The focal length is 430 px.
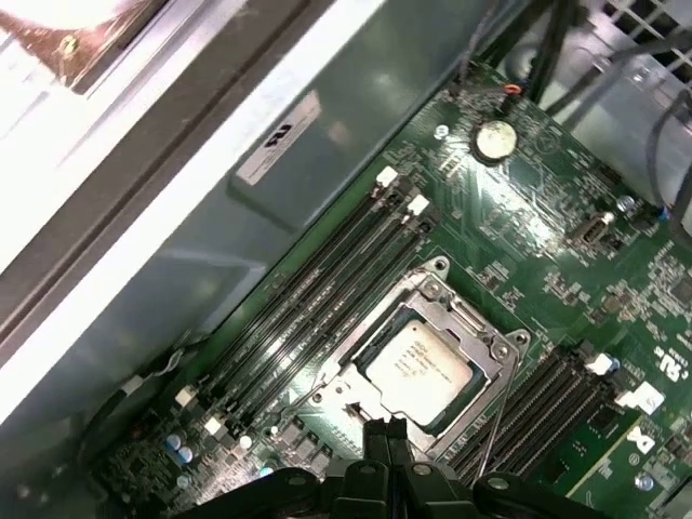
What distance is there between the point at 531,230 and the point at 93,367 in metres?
0.203

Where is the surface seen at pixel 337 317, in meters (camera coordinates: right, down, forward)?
(-0.003, 0.026, 0.223)

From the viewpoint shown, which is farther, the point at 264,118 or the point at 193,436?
the point at 193,436

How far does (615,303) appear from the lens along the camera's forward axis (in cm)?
21.5

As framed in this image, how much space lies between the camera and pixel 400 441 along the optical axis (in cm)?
13.3

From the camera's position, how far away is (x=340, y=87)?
122 millimetres

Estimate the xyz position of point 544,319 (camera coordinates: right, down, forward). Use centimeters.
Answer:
(10.3, 2.7, 21.9)

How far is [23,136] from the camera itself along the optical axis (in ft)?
0.854

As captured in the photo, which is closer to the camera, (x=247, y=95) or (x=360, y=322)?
(x=247, y=95)

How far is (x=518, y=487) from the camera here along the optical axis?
103mm

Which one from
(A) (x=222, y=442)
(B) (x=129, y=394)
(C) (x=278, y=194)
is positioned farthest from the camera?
(A) (x=222, y=442)

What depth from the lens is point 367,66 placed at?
0.127 m

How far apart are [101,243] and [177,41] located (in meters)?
0.229

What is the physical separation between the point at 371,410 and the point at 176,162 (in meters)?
0.172

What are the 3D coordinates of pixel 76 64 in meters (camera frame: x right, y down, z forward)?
(-0.160, -0.122, 0.253)

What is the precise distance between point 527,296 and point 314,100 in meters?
0.158

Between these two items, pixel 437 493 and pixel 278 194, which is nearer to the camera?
pixel 437 493

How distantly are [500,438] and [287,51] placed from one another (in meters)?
0.207

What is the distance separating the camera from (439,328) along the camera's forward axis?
0.701ft

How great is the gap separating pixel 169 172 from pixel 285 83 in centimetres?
2.7

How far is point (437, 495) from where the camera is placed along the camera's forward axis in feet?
0.322

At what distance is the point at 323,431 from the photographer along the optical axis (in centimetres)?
22.3

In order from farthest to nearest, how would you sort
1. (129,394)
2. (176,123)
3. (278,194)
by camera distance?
(129,394) > (278,194) > (176,123)
